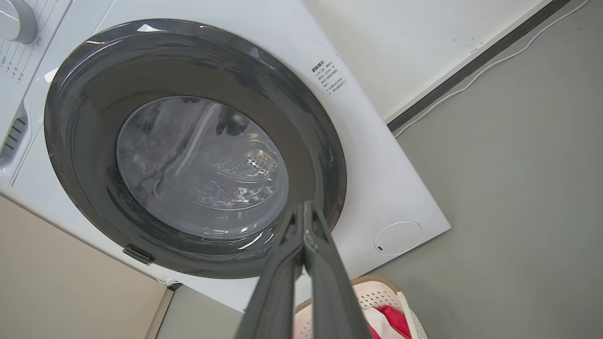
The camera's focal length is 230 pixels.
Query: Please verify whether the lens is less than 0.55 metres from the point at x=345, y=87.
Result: yes
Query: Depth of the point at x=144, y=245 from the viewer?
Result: About 0.449 metres.
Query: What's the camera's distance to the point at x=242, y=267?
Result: The depth is 0.488 metres.
